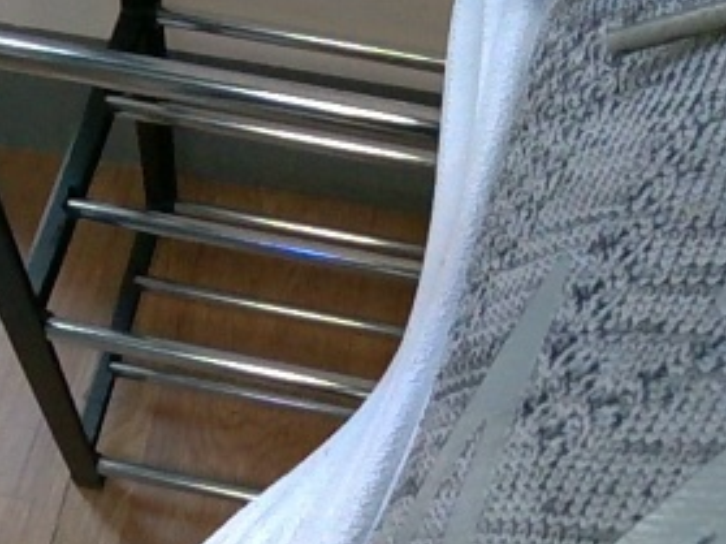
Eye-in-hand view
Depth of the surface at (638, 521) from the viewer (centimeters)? I'd say 7 centimeters.
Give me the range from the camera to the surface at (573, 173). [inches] About 4 inches from the camera.
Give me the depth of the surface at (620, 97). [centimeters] The depth is 11 centimeters.
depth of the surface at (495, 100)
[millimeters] Roughly 133 millimeters from the viewpoint.
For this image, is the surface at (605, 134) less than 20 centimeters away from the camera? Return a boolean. True
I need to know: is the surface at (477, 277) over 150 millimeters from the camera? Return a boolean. False
